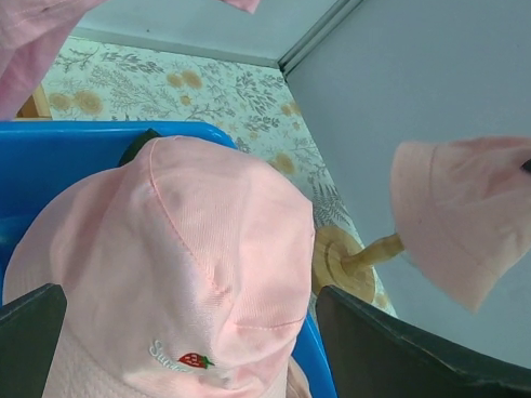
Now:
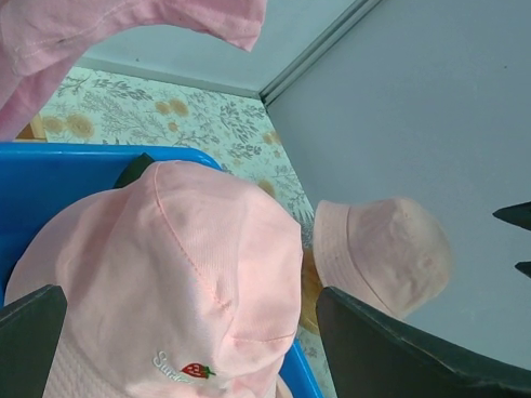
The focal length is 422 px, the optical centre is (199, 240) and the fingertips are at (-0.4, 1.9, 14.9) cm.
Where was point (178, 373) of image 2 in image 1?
[176, 363]
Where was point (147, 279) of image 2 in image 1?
[141, 265]
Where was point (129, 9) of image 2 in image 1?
out of view
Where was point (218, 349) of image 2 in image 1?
[217, 339]
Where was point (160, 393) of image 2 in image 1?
[159, 381]
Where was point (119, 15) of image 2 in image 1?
out of view
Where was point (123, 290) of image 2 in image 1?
[117, 276]
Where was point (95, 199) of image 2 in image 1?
[92, 179]
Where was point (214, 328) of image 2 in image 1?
[211, 316]
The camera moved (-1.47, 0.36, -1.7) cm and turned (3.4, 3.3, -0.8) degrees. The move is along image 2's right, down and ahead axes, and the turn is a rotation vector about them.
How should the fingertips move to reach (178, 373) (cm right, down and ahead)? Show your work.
Same point in image 1: (176, 363)
Lens distortion: small
Corrected for the turn = (176, 363) rotated by (-3.4, -3.3, 0.8) degrees = (149, 391)
Parallax in x = 149 − 178 = -29 px
Pixels from centre = 149 − 199 = -50 px
Depth = (focal length × move right − pixels from centre × move ahead) ÷ parallax = (422 × (-1.47) − (-50) × (-1.7)) ÷ (-29) = (-620.34 − 85) ÷ (-29) = -705.34 ÷ (-29) = 24.3 cm
Right of the camera = (x − centre x) × depth ÷ focal length = (178 − 199) × 24.3 ÷ 422 = -1.2 cm
Down from the camera = (y − centre y) × depth ÷ focal length = (373 − 240) × 24.3 ÷ 422 = 7.7 cm
Offset = (right, down, depth) − fingertips = (-1.2, 7.7, 24.3) − (-0.4, 1.9, 14.9) = (-0.8, 5.8, 9.4) cm
Would the fingertips close on that exact spot? no
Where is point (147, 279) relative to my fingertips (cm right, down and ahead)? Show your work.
Same point in image 1: (141, 265)
Lens distortion: small
Corrected for the turn = (141, 265) rotated by (-3.4, -3.3, 0.8) degrees = (115, 290)
Parallax in x = 115 − 147 = -32 px
Pixels from centre = 115 − 199 = -84 px
Depth = (focal length × move right − pixels from centre × move ahead) ÷ parallax = (422 × (-1.47) − (-84) × (-1.7)) ÷ (-32) = (-620.34 − 142.8) ÷ (-32) = -763.14 ÷ (-32) = 23.8 cm
Right of the camera = (x − centre x) × depth ÷ focal length = (147 − 199) × 23.8 ÷ 422 = -2.9 cm
Down from the camera = (y − centre y) × depth ÷ focal length = (279 − 240) × 23.8 ÷ 422 = 2.2 cm
Offset = (right, down, depth) − fingertips = (-2.9, 2.2, 23.8) − (-0.4, 1.9, 14.9) = (-2.5, 0.3, 8.9) cm
Would the fingertips close on that exact spot? no
